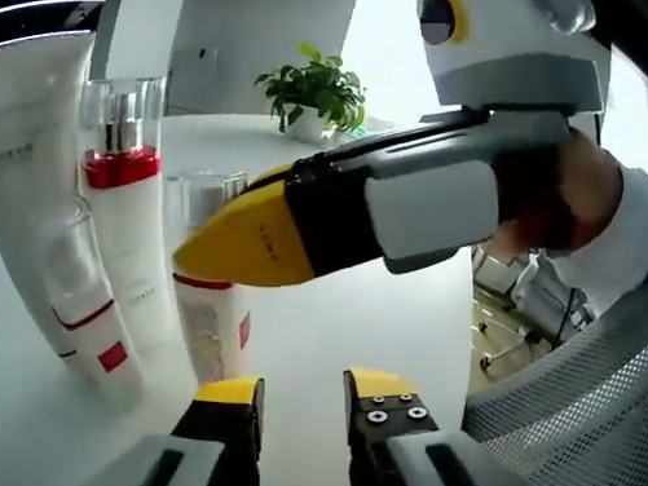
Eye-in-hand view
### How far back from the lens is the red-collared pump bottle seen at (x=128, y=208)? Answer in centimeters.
9.7 centimeters

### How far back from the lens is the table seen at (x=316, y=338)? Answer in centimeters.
20.4 centimeters

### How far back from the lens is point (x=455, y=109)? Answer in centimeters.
10.5 centimeters

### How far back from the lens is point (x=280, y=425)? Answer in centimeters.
13.5 centimeters

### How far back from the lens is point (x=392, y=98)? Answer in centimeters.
205.8 centimeters

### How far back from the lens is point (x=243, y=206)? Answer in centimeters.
7.0 centimeters

